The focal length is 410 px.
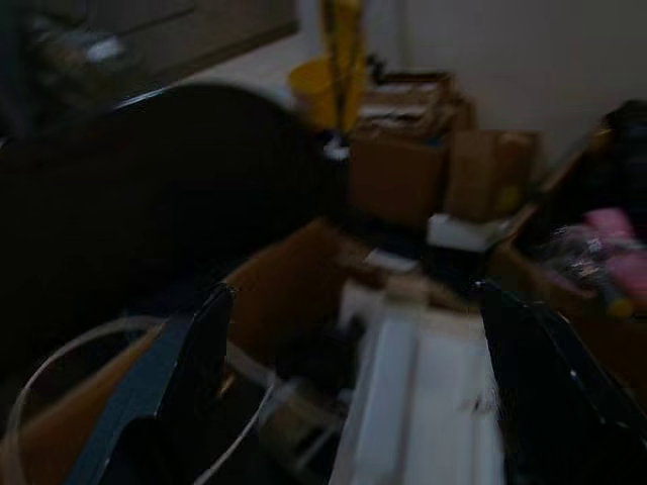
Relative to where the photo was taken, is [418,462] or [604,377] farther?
[418,462]

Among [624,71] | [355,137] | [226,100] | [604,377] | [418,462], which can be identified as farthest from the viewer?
[355,137]

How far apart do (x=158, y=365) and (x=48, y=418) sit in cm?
32.5

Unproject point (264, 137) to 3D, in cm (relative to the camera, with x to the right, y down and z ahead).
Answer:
(-6.3, -10.2, 40.4)

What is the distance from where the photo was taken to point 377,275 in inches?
14.97

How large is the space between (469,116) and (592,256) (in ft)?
1.882

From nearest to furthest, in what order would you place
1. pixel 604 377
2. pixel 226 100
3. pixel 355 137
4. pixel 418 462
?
pixel 604 377 < pixel 418 462 < pixel 226 100 < pixel 355 137

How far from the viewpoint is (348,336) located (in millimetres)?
405

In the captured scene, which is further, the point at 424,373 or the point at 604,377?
the point at 424,373

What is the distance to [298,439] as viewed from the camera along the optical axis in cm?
29.2

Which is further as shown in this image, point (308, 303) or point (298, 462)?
point (308, 303)

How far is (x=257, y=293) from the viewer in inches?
16.19

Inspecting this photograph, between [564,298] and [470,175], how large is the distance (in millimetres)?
410

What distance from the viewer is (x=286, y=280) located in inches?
16.92

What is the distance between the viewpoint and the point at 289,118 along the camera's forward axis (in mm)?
411

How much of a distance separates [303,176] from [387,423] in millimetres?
250

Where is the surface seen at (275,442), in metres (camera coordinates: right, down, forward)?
(-0.038, 0.145, 0.294)

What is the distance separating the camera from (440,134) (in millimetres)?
983

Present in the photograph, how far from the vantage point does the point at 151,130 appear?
0.364 metres

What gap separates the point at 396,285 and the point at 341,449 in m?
0.147

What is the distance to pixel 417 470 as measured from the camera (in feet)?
0.880

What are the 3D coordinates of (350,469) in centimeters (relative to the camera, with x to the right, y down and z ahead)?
(1.4, 14.7, 26.3)

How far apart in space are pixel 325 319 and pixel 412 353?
161 millimetres
